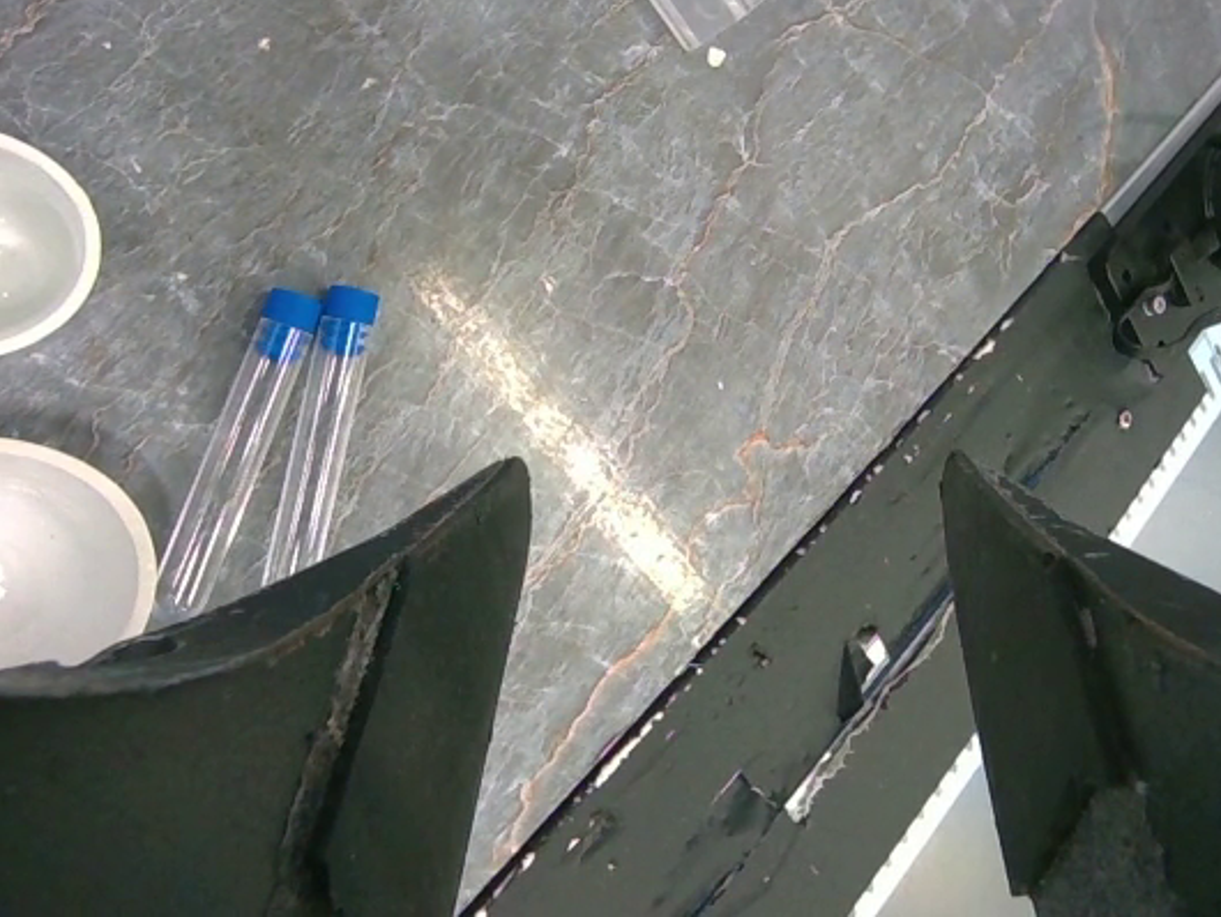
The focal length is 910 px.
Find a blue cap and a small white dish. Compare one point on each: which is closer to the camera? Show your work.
Blue cap: at (351, 305), depth ≈ 23.2 cm
Small white dish: at (49, 243), depth ≈ 19.5 cm
Compare the depths: 19.5 < 23.2
Closer: small white dish
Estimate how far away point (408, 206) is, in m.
0.250
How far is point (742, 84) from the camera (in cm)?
30.8
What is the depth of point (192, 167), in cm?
22.2
